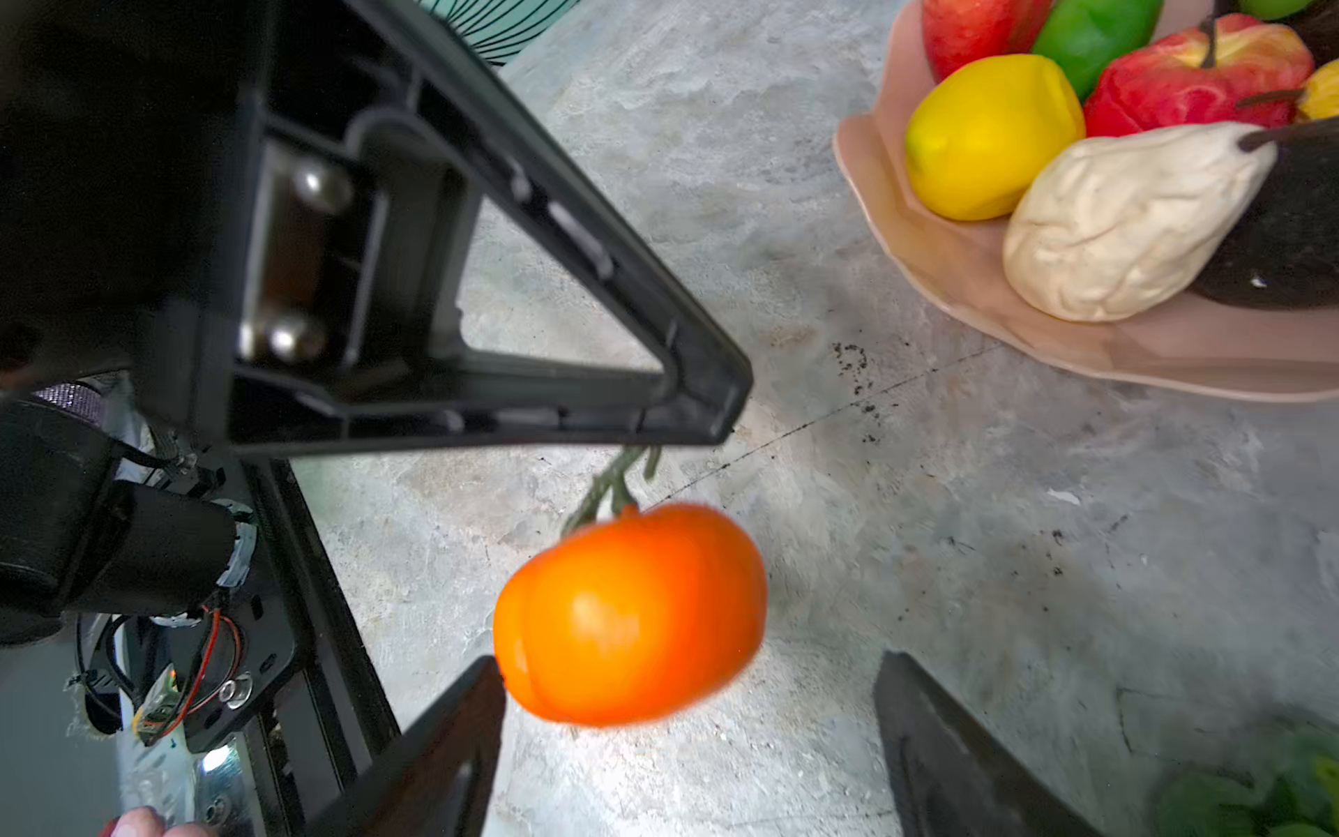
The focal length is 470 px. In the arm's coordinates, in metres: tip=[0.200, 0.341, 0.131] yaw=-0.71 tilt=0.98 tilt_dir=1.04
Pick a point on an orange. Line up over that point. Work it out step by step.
Orange: pixel (629, 615)
Where the gripper would land: (683, 680)
Offset right in the picture ≈ 0.001 m
Offset up in the picture ≈ 0.008 m
Picture right, in the arm's axes = (cos(yaw), sin(yaw)) = (cos(-0.71), sin(-0.71)) = (0.758, -0.652)
Picture up, in the arm's axes = (-sin(yaw), cos(yaw)) = (0.652, 0.758)
Move = offset right × picture right + offset up × picture up = 0.001 × (0.758, -0.652) + 0.008 × (0.652, 0.758) = (0.006, 0.005) m
Target = tip + move = (0.200, 0.341) + (0.006, 0.005) = (0.206, 0.346) m
Length of the move = √(0.006² + 0.005²) = 0.008 m
Lined up to begin with (within 0.02 m)? 0.008 < 0.02, so yes
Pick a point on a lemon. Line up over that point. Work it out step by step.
Lemon: pixel (992, 137)
Where the gripper would land: (683, 680)
Offset right in the picture ≈ 0.122 m
Offset up in the picture ≈ 0.189 m
Picture right, in the arm's axes = (cos(yaw), sin(yaw)) = (cos(-0.71), sin(-0.71)) = (0.758, -0.652)
Picture up, in the arm's axes = (-sin(yaw), cos(yaw)) = (0.652, 0.758)
Move = offset right × picture right + offset up × picture up = 0.122 × (0.758, -0.652) + 0.189 × (0.652, 0.758) = (0.216, 0.064) m
Target = tip + move = (0.200, 0.341) + (0.216, 0.064) = (0.416, 0.405) m
Length of the move = √(0.216² + 0.064²) = 0.225 m
Lined up to begin with (within 0.02 m)? 0.225 ≥ 0.02, so no
